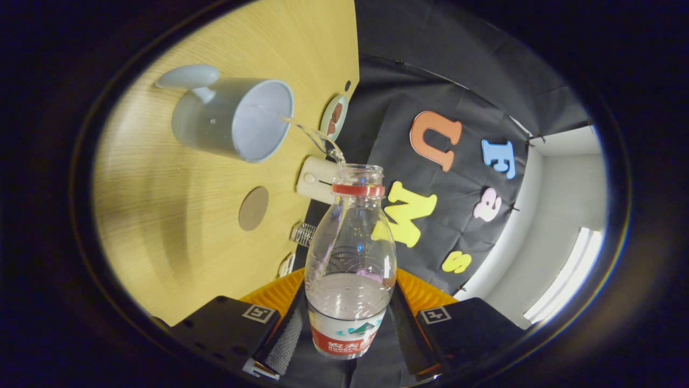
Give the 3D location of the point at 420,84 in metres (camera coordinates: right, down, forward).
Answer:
(0.383, -0.715, 0.687)

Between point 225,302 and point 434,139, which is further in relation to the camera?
point 434,139

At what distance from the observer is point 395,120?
0.760 meters

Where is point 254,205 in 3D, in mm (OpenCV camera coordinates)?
(-189, 10, 319)

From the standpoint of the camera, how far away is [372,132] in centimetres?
77.6

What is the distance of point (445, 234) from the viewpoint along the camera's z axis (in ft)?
3.108

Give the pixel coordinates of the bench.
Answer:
(178, 226)

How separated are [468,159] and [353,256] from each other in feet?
3.418

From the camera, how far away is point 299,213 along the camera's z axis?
2.187ft

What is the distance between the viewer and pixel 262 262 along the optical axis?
450mm

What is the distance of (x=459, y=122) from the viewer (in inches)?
29.75

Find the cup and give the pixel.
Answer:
(231, 118)

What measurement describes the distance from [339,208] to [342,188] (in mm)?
14

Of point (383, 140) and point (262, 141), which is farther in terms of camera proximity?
point (383, 140)

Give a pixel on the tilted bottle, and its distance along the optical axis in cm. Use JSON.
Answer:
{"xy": [350, 254], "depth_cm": 9.5}

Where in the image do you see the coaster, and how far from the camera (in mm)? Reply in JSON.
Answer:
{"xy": [253, 208], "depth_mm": 319}

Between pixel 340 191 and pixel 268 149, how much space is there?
79 mm

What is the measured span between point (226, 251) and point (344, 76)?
686mm

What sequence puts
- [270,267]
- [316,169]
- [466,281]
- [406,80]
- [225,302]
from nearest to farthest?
[225,302]
[316,169]
[270,267]
[406,80]
[466,281]

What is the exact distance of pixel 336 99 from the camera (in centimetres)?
48.0

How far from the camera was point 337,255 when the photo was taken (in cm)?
9.5
